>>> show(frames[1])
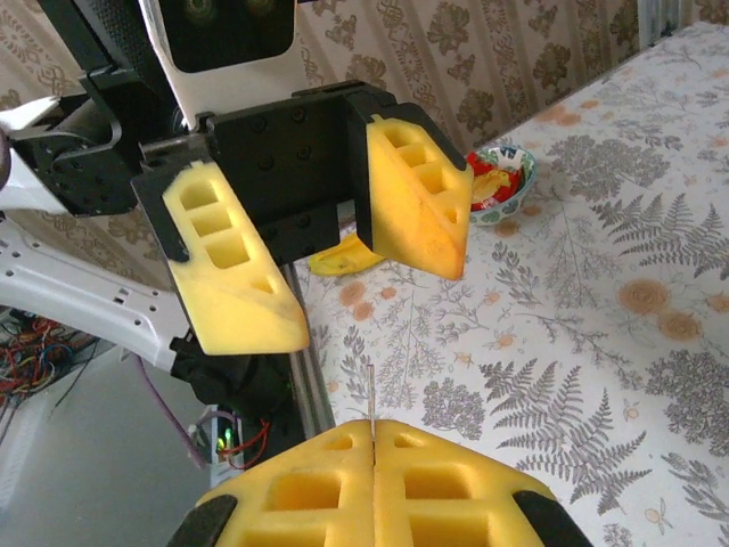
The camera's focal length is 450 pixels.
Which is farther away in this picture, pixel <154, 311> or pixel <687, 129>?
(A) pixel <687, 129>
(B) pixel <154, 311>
(A)
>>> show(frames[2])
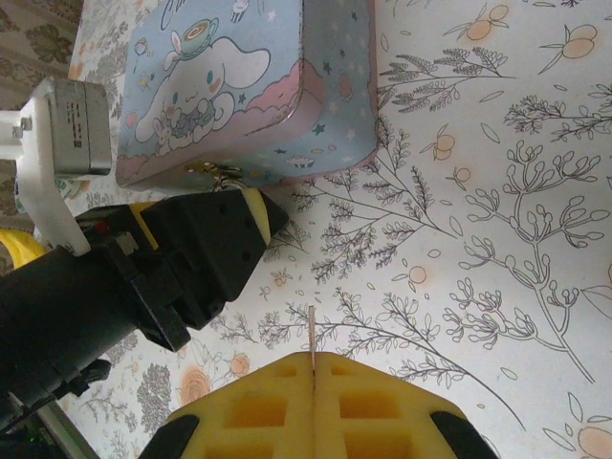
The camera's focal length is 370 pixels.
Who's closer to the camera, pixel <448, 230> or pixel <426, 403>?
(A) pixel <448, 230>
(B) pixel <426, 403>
(B)
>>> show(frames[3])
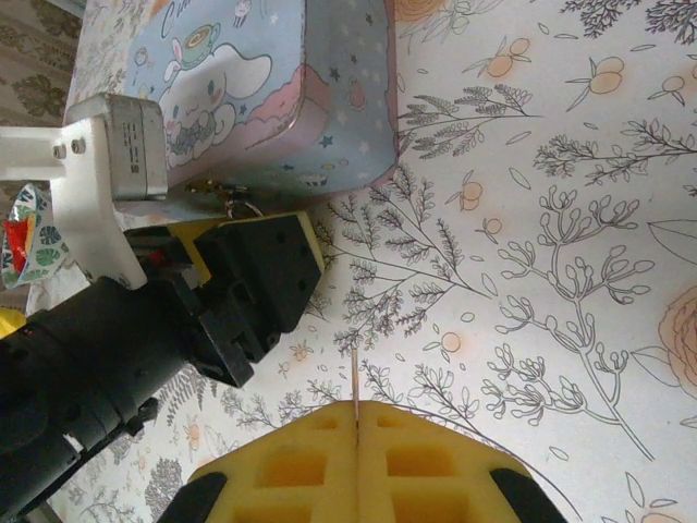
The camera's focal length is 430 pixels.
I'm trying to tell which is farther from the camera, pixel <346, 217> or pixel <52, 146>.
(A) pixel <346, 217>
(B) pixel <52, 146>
(A)
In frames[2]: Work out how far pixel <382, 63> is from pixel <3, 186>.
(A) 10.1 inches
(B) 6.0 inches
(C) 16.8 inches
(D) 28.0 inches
(D)
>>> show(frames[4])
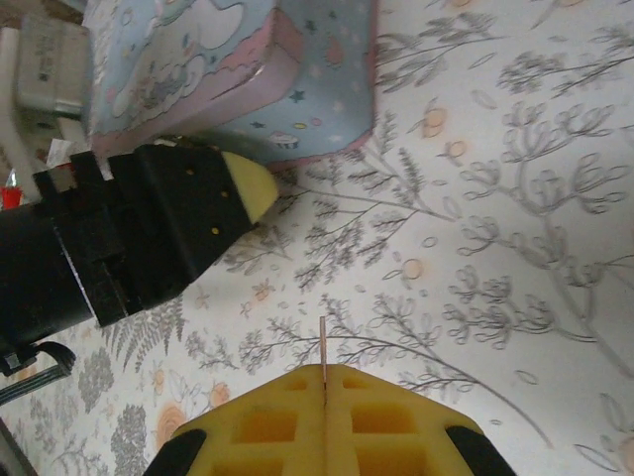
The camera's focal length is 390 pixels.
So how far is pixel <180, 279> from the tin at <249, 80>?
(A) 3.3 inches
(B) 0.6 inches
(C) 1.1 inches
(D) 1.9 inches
(A)
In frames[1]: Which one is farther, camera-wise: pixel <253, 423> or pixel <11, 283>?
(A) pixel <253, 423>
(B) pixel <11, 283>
(A)
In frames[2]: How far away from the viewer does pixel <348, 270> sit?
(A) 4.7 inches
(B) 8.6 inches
(B)
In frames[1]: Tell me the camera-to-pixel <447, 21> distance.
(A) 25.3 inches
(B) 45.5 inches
(A)
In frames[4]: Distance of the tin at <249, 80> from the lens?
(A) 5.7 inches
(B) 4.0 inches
(A)
